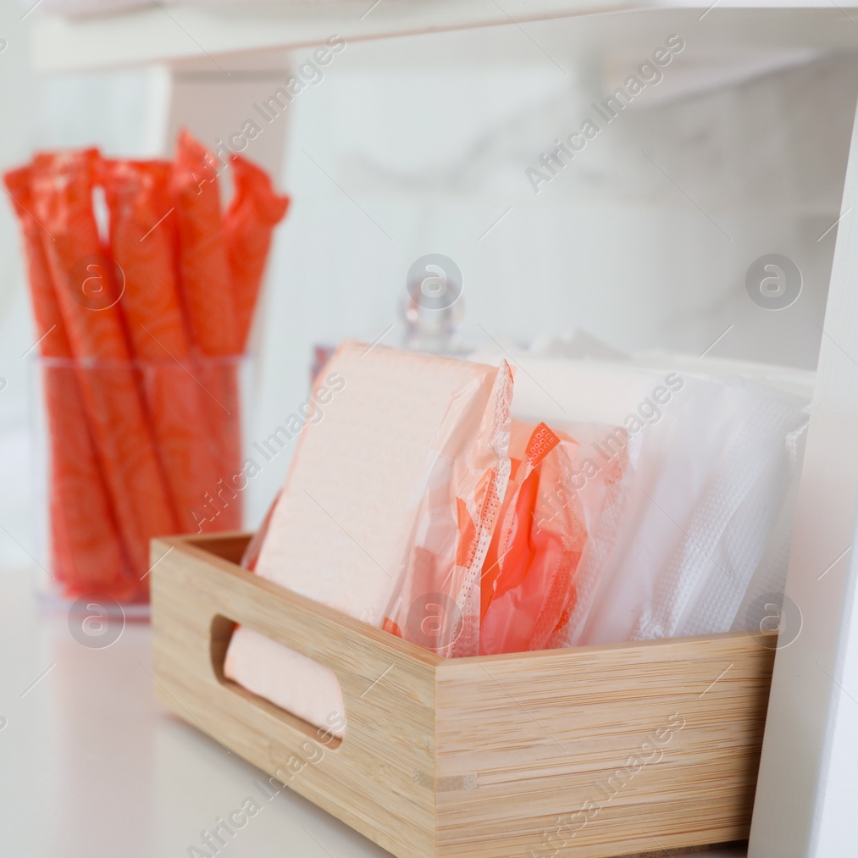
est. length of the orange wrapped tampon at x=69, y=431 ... 0.175 m.
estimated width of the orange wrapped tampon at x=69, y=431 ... 0.015 m.
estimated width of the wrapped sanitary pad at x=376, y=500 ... 0.065 m.
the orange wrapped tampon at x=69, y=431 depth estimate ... 0.791 m.
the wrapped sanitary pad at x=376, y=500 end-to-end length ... 0.118 m.
